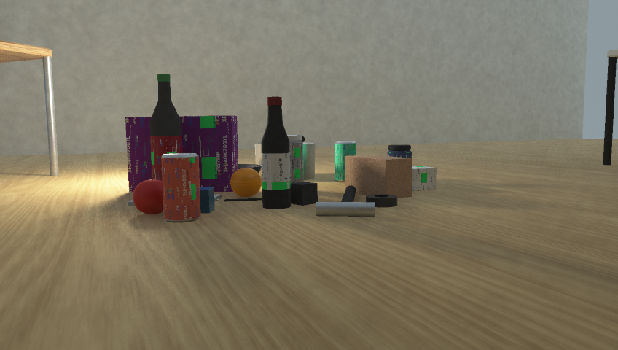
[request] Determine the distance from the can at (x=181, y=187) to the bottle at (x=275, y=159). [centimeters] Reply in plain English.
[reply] The vector from the can at (x=181, y=187) to the bottle at (x=275, y=159) has a length of 21.3 centimetres.
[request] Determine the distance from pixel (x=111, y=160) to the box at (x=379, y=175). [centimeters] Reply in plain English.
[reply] The vector from pixel (x=111, y=160) to the box at (x=379, y=175) has a length of 189.3 centimetres.
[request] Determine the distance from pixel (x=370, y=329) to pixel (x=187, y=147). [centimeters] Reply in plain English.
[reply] The vector from pixel (x=370, y=329) to pixel (x=187, y=147) has a length of 95.4 centimetres.
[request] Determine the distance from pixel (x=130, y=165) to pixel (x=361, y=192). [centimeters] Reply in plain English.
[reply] The vector from pixel (x=130, y=165) to pixel (x=361, y=192) has a length of 62.0 centimetres.
